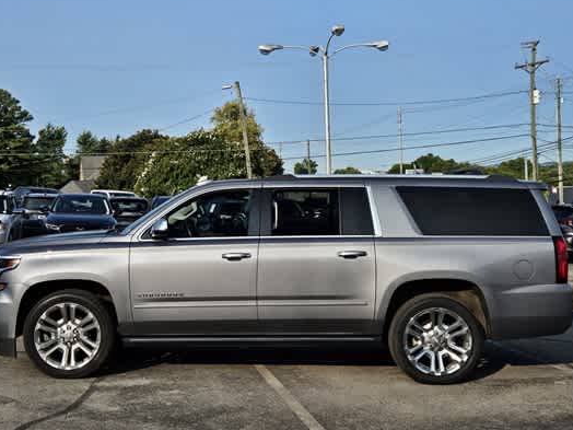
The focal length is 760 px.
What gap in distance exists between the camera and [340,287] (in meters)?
6.66

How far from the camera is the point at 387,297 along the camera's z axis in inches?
264

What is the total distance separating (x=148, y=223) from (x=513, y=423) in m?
3.47

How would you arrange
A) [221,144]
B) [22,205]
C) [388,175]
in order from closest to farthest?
1. [388,175]
2. [22,205]
3. [221,144]

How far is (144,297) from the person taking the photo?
6657 millimetres

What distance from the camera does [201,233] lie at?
6833 millimetres

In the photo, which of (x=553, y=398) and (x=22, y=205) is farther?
(x=22, y=205)

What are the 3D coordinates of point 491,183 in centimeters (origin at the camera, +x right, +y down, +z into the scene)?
(188, -29, 698)

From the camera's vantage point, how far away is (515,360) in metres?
7.84

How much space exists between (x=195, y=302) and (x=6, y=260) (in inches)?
69.3

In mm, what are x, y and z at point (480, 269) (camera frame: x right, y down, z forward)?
(1708, 481, 6706)

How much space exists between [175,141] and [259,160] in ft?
26.4

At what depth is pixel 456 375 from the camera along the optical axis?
6.71m

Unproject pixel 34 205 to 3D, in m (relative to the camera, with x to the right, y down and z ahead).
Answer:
(-7.89, -0.31, 23.63)

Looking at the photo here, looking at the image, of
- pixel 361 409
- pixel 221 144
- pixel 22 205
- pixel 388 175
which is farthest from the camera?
pixel 221 144

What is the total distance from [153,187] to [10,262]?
5629 centimetres

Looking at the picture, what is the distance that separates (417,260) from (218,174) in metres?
55.8

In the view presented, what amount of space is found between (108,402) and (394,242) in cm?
278

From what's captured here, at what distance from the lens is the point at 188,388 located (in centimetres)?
649

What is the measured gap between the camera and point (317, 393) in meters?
6.39

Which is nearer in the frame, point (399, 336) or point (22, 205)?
point (399, 336)

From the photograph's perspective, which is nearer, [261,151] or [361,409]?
[361,409]

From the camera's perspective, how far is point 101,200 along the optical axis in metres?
19.2
